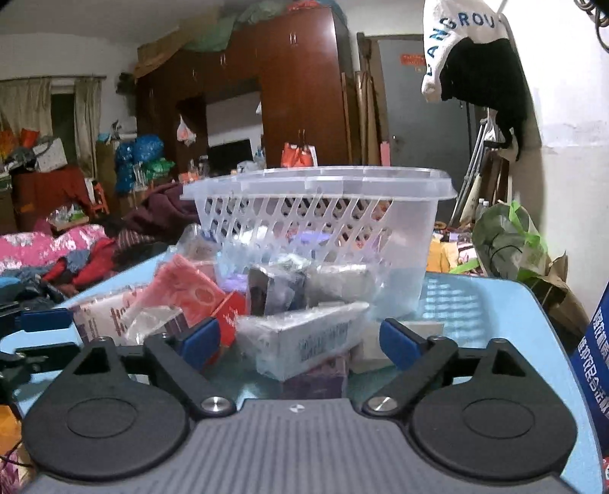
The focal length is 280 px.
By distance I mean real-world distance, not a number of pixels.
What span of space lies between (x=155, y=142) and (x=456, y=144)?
10.304ft

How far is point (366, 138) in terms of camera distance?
242.7 centimetres

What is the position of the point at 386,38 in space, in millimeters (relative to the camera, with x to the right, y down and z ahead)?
(825, -2123, 2097)

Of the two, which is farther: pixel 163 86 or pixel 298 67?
pixel 163 86

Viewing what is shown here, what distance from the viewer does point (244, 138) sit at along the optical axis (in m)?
3.029

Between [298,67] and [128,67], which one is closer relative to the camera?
[298,67]

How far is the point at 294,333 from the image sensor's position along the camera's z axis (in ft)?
0.430

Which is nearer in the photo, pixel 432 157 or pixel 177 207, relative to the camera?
pixel 177 207

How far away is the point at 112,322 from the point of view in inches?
7.58

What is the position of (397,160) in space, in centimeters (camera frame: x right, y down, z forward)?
(87.3, -85.7, 239.6)

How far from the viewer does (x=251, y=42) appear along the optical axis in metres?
2.130

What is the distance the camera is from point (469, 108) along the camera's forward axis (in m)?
1.992

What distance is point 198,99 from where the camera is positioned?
2786 millimetres

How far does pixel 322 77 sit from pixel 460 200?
150.6cm

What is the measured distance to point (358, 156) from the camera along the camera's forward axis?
2.422 meters

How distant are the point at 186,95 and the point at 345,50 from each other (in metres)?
1.752

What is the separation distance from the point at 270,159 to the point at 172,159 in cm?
130.6

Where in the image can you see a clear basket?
[319, 197]
